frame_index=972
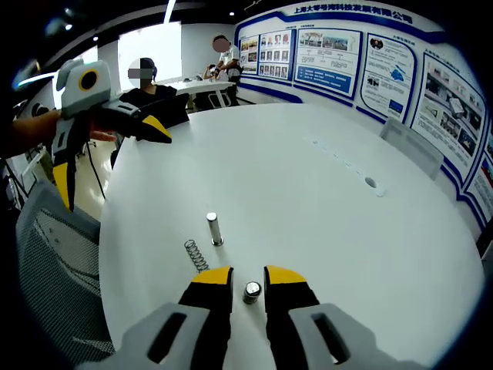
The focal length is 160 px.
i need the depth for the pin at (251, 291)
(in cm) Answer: 12.1 centimetres
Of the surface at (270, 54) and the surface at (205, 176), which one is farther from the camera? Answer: The surface at (270, 54)
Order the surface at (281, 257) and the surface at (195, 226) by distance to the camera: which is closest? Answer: The surface at (281, 257)
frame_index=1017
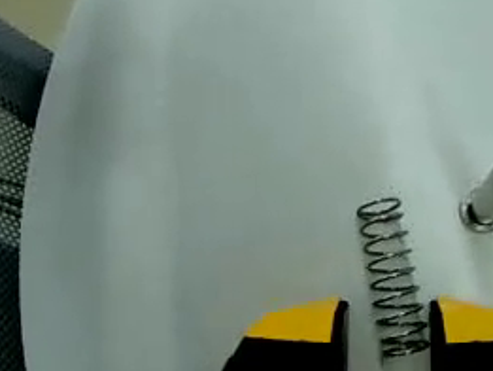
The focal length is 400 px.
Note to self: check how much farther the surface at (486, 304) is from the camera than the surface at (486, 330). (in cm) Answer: 3.6 centimetres
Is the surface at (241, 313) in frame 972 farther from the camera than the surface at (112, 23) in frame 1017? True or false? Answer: False
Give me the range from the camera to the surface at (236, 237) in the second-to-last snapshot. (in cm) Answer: 22.5 centimetres
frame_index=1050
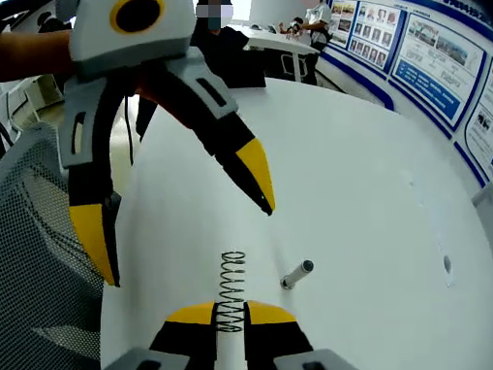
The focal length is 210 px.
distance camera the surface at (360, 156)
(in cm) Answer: 40.4 centimetres
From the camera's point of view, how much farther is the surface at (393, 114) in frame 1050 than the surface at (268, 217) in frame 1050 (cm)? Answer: 47.1 centimetres
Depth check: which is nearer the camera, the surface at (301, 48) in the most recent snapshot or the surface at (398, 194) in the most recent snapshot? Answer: The surface at (398, 194) in the most recent snapshot
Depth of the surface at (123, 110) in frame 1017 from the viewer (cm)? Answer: 18.6 centimetres
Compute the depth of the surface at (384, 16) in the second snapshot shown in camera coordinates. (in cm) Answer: 16.3 centimetres
